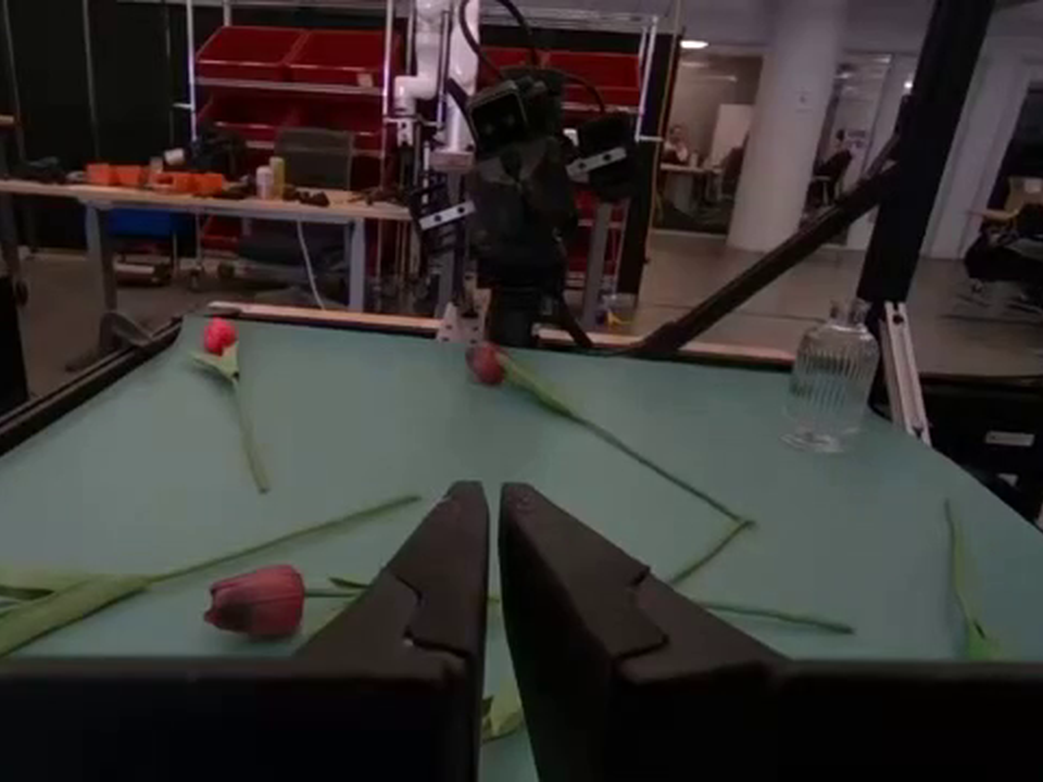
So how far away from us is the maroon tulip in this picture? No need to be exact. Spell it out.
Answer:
Thirty-three centimetres.
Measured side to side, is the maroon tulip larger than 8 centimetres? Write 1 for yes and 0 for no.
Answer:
0
